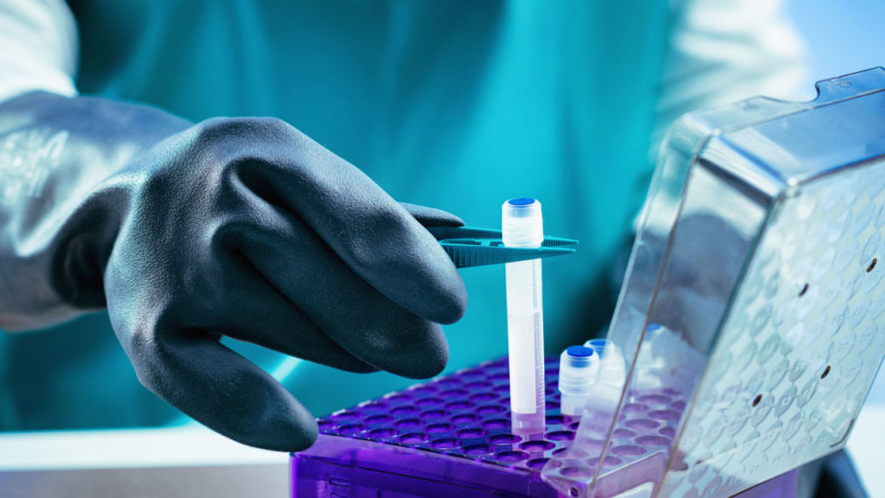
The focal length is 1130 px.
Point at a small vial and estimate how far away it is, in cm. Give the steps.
Position in the image: (525, 316)
Endpoints: (521, 198), (529, 433)
Apparent span = √((529 - 521)² + (433 - 198)²) = 235 px
Physical span ≈ 7.0 cm
Depth = focal length · physical span / apparent span = 1130 · 7.0 / 235 = 33.7 cm
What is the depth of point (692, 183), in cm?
26.6
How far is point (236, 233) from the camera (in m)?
0.311
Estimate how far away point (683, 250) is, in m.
0.268
